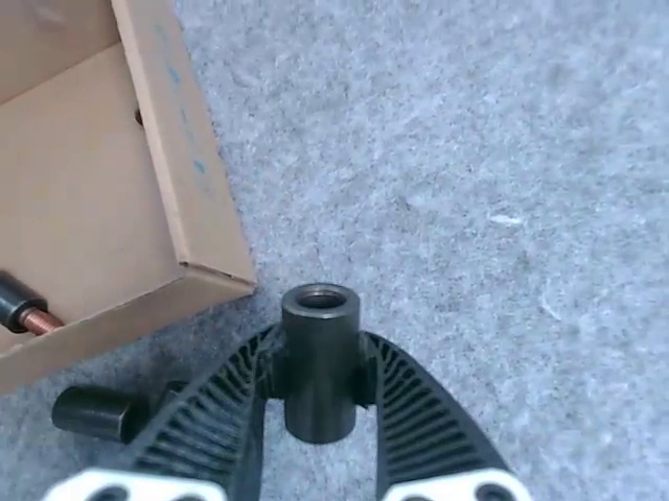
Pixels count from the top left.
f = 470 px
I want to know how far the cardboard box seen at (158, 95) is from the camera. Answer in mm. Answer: 172 mm
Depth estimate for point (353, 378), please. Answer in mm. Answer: 116 mm
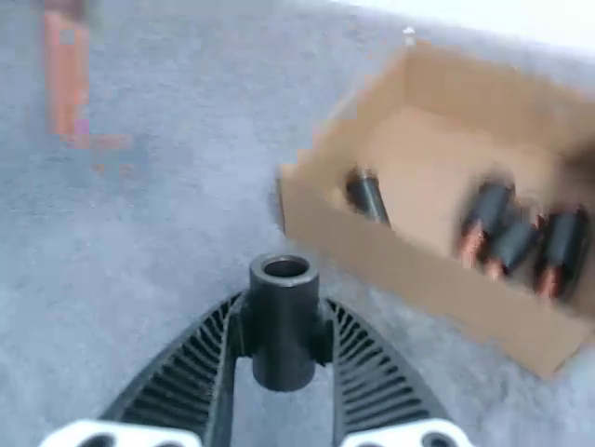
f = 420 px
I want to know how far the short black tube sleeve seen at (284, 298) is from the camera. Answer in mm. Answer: 108 mm
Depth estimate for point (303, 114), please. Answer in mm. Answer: 329 mm
